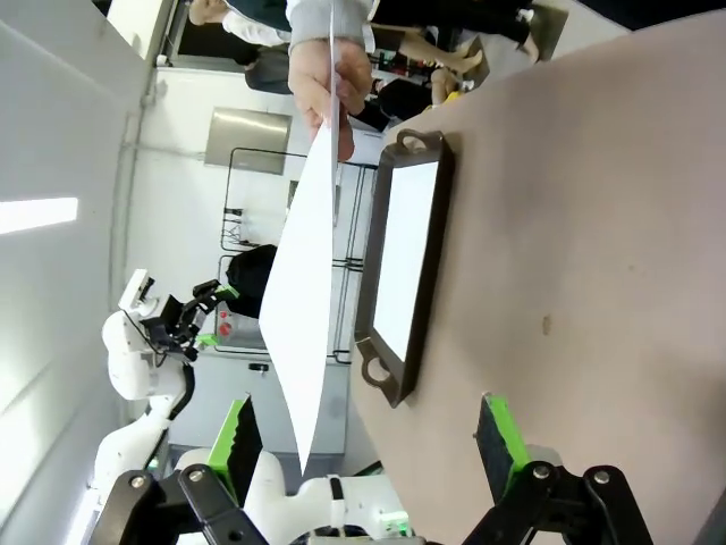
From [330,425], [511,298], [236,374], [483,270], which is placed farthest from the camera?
[330,425]

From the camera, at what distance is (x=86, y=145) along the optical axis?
2649 millimetres

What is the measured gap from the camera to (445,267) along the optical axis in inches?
20.23

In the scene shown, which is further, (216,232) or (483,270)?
(216,232)

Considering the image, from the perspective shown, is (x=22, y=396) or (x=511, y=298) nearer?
(x=511, y=298)

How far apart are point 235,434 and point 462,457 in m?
0.37

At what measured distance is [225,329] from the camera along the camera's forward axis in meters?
4.43

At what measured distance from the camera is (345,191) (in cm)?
433.3

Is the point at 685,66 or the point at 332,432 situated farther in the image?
the point at 332,432

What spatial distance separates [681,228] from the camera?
19.1 centimetres

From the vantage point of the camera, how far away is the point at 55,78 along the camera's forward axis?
1.87 m

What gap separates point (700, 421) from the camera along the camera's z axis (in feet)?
0.53

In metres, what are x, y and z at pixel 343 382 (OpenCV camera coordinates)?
(-0.282, 1.156, 4.773)

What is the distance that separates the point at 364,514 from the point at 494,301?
2.056 feet

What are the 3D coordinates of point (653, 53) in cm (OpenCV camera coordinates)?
(19.8, -15.9, 19.9)

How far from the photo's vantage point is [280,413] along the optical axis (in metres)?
4.61

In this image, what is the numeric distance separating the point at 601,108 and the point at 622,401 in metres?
0.21

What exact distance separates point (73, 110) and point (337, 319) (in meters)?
3.46

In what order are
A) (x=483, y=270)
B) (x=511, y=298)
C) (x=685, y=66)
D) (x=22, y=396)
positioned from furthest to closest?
(x=22, y=396) > (x=483, y=270) > (x=511, y=298) > (x=685, y=66)

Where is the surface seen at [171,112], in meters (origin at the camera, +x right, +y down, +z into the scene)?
(-2.086, -1.837, 3.768)

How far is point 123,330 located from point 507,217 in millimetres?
619

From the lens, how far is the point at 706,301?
17.1cm

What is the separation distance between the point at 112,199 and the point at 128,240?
62.1 centimetres
